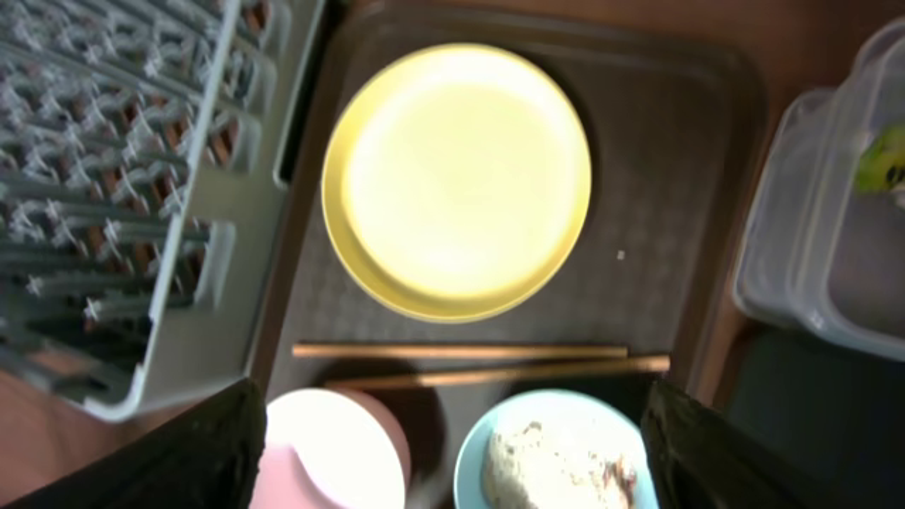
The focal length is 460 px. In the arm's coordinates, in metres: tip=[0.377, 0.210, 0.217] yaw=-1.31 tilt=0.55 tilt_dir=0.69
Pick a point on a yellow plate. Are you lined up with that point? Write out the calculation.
Yellow plate: at (457, 190)
Going straight down, the gripper lands at: (531, 325)
Error right in the picture ≈ -0.050 m
Error up in the picture ≈ 0.094 m
Picture right, in the arm's axes = (cos(yaw), sin(yaw)) = (cos(-1.31), sin(-1.31)) = (0.258, -0.966)
Picture up, in the arm's axes = (-sin(yaw), cos(yaw)) = (0.966, 0.258)
Move = error right × picture right + error up × picture up = -0.050 × (0.258, -0.966) + 0.094 × (0.966, 0.258) = (0.078, 0.073) m
Goal = tip + move = (0.377, 0.210) + (0.078, 0.073) = (0.455, 0.283) m
Length of the move = √(0.078² + 0.073²) = 0.107 m
Lined up (within 0.02 m)? 0.107 ≥ 0.02, so no
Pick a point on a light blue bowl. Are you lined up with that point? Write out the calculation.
Light blue bowl: at (547, 405)
Going straight down, the gripper lands at: (531, 325)
Error right in the picture ≈ 0.011 m
Error up in the picture ≈ -0.052 m
Picture right, in the arm's axes = (cos(yaw), sin(yaw)) = (cos(-1.31), sin(-1.31)) = (0.258, -0.966)
Picture up, in the arm's axes = (-sin(yaw), cos(yaw)) = (0.966, 0.258)
Move = error right × picture right + error up × picture up = 0.011 × (0.258, -0.966) + (-0.052) × (0.966, 0.258) = (-0.047, -0.024) m
Goal = tip + move = (0.377, 0.210) + (-0.047, -0.024) = (0.330, 0.186) m
Length of the move = √((-0.047)² + (-0.024)²) = 0.053 m
Lined up (within 0.02 m)? 0.053 ≥ 0.02, so no
